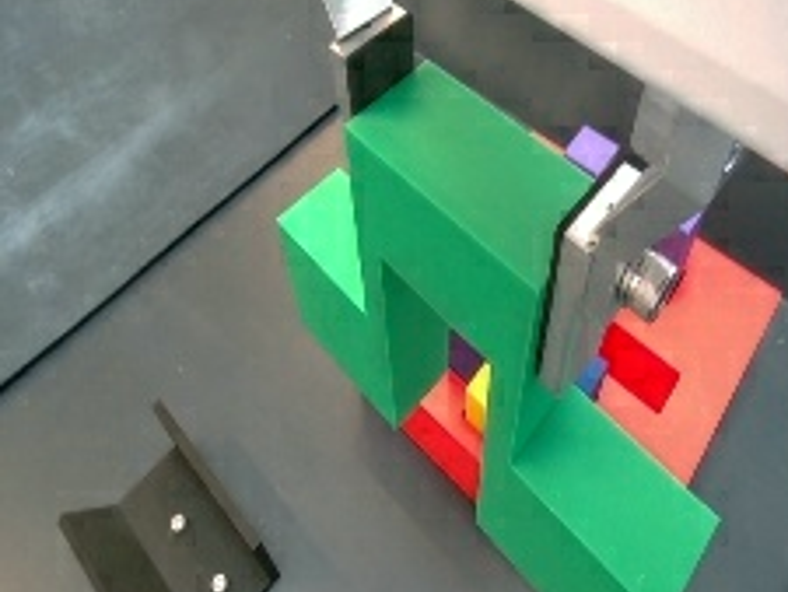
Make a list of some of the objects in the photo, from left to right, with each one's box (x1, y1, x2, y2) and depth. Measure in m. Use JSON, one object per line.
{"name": "red block", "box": [403, 371, 483, 501], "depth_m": 0.370}
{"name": "purple block", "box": [448, 333, 483, 382], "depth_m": 0.370}
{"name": "yellow block", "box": [466, 364, 490, 434], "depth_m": 0.346}
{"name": "purple block", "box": [564, 126, 620, 179], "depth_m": 0.398}
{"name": "blue block", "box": [578, 357, 609, 399], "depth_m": 0.313}
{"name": "red board", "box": [599, 242, 781, 483], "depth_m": 0.398}
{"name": "red block", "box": [599, 322, 679, 413], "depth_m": 0.408}
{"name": "purple block", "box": [655, 214, 704, 270], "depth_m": 0.371}

